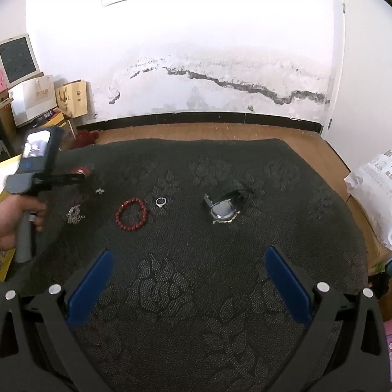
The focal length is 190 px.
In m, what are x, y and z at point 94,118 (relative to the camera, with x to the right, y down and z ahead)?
(-1.010, -0.788, 1.523)

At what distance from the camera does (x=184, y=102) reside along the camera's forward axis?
1.459 metres

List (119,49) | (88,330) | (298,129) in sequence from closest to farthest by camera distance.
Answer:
(88,330) → (119,49) → (298,129)

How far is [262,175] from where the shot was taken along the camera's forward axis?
37.4 centimetres

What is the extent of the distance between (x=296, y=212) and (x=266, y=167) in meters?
0.134

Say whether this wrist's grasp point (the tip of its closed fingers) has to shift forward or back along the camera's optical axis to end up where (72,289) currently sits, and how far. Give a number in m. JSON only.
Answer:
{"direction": "back", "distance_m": 0.065}

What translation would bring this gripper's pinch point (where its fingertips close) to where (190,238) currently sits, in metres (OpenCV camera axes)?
(-0.005, 0.028, 0.147)

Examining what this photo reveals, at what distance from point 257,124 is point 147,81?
1049mm

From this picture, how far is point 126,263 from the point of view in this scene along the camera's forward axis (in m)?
0.247

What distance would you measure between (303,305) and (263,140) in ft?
1.613

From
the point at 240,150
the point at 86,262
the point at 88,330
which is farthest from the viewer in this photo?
the point at 240,150

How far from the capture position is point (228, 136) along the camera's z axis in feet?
4.550

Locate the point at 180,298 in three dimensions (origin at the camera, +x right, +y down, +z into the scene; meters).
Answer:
(-0.020, 0.133, 0.212)

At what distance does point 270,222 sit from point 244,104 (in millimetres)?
1453

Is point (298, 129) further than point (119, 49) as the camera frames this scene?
Yes

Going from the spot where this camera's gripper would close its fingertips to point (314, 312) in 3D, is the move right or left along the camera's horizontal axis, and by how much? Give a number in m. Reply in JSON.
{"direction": "right", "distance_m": 0.055}

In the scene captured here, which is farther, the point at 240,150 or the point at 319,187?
the point at 240,150

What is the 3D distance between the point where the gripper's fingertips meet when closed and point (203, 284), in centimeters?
12.7

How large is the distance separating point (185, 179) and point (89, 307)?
31.6 centimetres

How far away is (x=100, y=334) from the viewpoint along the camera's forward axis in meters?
0.168

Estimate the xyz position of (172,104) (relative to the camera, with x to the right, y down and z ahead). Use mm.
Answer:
(-202, -803, 1465)

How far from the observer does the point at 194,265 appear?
246 millimetres

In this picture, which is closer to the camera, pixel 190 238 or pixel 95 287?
pixel 95 287

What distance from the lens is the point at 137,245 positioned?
0.884ft

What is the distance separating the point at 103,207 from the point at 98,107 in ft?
5.288

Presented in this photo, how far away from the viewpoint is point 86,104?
1337 millimetres

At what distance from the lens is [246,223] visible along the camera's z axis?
29.3 cm
